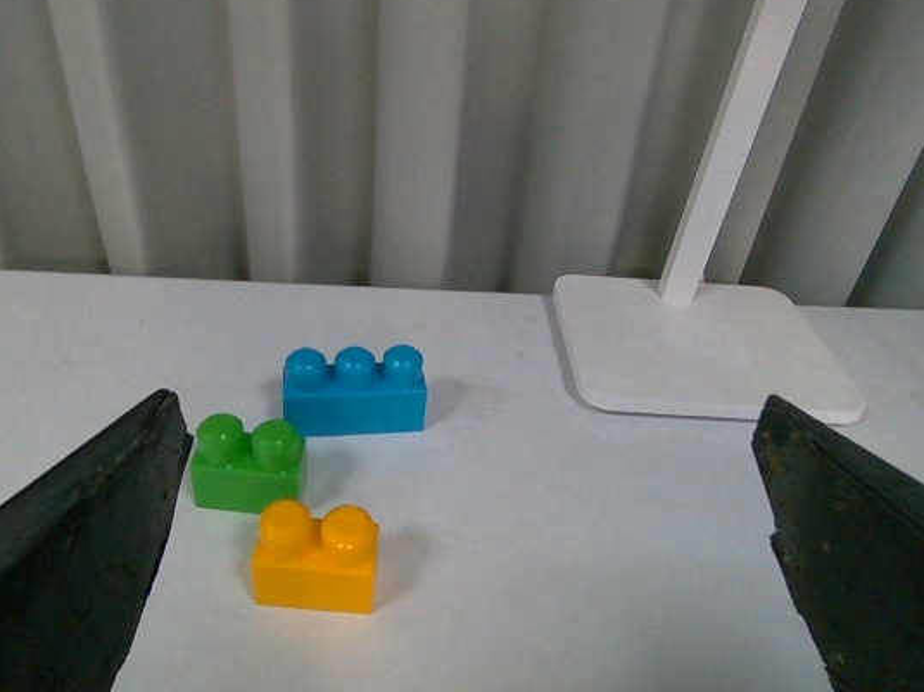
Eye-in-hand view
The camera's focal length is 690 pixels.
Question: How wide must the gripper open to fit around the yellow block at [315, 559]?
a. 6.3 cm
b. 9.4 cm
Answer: a.

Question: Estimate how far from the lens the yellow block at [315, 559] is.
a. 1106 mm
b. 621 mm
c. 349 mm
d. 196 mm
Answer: c.

